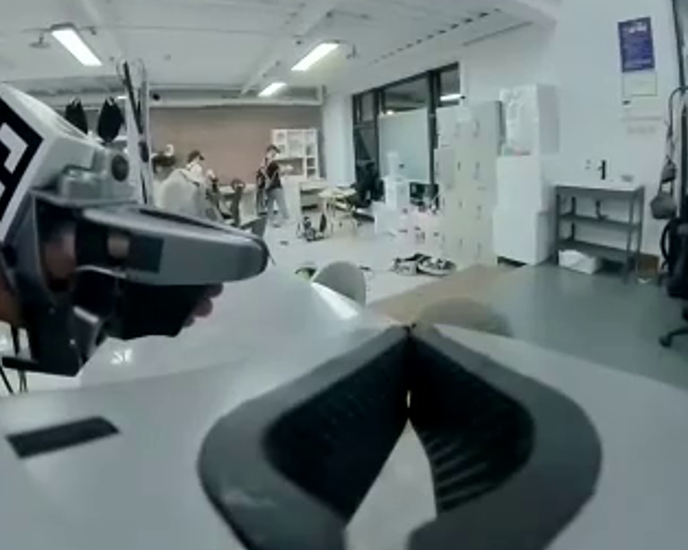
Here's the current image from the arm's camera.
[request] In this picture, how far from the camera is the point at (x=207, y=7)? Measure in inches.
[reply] 92.0 in
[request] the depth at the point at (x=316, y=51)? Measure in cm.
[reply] 310.7 cm
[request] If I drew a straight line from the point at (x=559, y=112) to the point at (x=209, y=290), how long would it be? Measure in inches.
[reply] 132.8 in
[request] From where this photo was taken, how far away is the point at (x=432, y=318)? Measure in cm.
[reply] 80.3 cm
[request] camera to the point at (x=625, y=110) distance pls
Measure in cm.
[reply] 187.0 cm
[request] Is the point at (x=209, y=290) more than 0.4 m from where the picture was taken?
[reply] no
